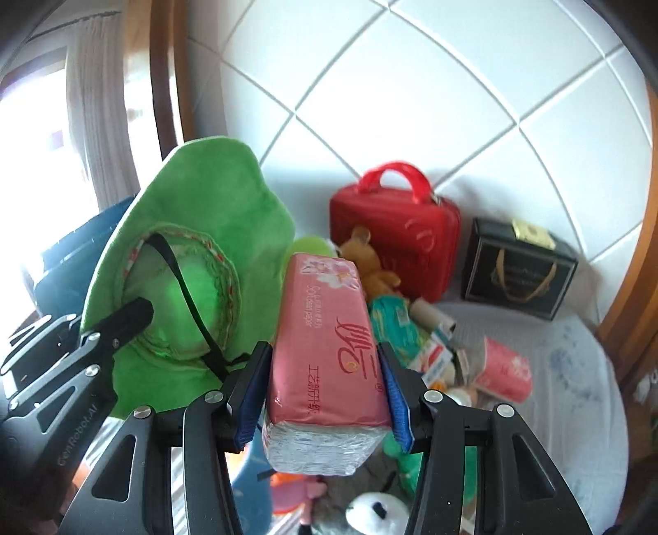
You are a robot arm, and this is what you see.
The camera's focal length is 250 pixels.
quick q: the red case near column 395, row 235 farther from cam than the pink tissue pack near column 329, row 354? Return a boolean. true
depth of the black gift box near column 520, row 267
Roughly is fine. approximately 43 centimetres
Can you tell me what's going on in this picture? A black two-jawed gripper is around a pink plastic-wrapped pack, with a green hat, a red case, a black box, toys and other small items in front of a white tiled wall.
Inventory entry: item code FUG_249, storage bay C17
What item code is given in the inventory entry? The item code is FUG_249.
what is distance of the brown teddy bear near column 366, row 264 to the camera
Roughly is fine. approximately 48 centimetres
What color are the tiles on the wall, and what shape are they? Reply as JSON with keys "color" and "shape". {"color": "white", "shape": "square"}
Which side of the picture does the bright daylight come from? The left side
